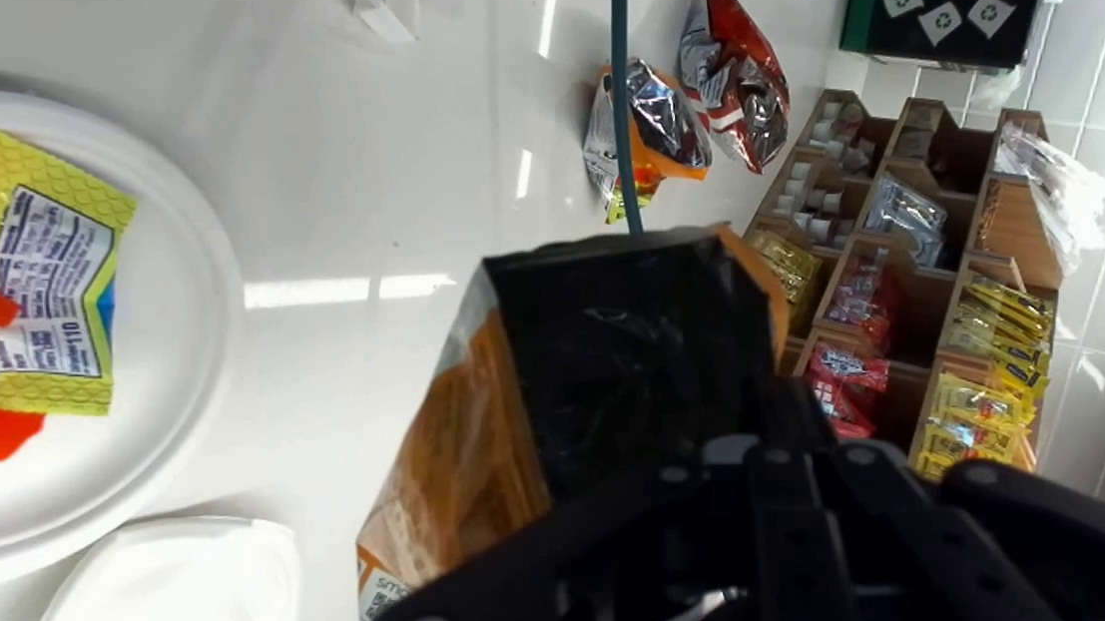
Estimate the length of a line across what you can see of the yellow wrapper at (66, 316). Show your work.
Physical size: about 7.8 cm
Edges: (66, 161), (66, 414)
Size in pixels = 414 - 161 = 253 px
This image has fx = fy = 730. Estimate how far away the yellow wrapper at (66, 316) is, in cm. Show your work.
Distance from the camera = focal length * physical size / size in pixels = 730 * 7.8 / 253 = 22.5 cm
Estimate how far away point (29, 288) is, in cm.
22.0
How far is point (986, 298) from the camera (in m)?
0.844
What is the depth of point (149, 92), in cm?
24.8
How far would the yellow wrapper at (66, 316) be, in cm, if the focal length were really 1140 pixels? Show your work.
Distance from the camera = focal length * physical size / size in pixels = 1140 * 7.8 / 253 = 35.1 cm
